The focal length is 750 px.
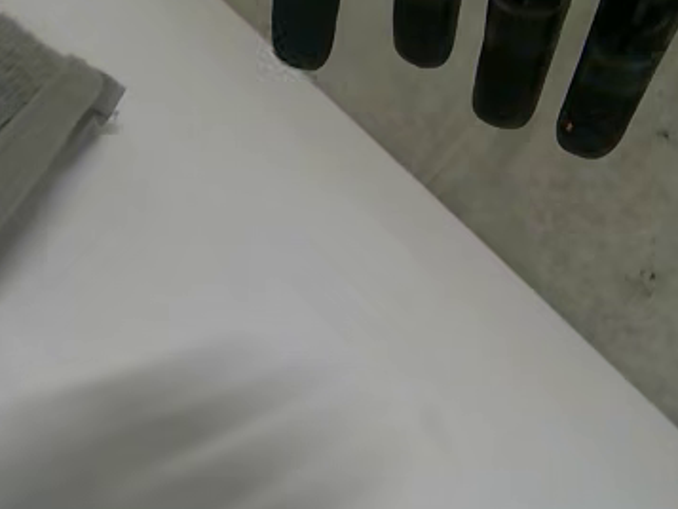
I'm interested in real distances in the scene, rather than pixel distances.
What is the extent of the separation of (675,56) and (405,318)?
33.2 centimetres

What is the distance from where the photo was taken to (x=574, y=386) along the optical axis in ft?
1.938

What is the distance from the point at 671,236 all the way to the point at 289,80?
37.2 cm

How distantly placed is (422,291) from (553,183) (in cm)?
21.4

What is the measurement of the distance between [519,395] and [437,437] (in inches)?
4.55

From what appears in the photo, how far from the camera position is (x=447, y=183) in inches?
29.14

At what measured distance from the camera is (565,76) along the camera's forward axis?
68.2cm

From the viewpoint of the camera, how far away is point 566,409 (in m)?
0.549

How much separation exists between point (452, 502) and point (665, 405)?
0.343 metres

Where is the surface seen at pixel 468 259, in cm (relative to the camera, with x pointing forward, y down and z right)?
(65.0, 0.5, 10.9)

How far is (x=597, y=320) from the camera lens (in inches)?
26.86

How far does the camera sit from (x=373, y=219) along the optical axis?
59.3 cm

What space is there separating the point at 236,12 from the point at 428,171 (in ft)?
0.932

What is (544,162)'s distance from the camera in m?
0.697

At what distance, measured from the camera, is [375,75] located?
2.523ft

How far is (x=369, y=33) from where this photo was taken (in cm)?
76.8

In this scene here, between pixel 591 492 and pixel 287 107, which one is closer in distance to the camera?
pixel 591 492

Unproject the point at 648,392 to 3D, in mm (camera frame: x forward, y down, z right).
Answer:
(662, 121, 268)

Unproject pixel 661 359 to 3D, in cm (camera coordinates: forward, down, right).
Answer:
(66.0, 9.2, 27.7)

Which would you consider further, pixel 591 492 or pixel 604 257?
pixel 604 257
